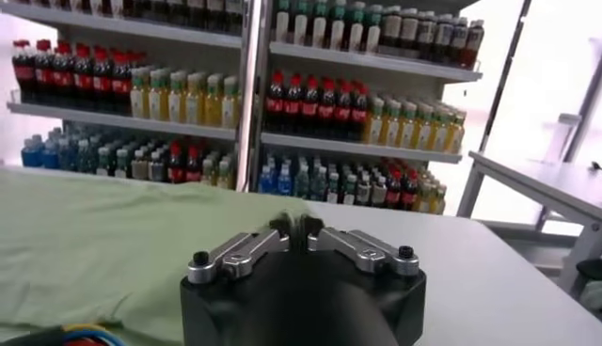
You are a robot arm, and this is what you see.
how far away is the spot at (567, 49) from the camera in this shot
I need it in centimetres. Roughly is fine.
175
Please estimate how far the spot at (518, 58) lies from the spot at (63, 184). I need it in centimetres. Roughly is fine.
214
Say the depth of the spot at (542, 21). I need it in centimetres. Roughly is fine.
168
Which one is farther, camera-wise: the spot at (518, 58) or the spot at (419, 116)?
spot at (518, 58)
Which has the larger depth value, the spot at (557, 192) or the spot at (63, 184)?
spot at (557, 192)
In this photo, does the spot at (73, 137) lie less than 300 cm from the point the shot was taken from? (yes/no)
yes
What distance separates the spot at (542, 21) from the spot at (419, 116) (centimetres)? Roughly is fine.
109
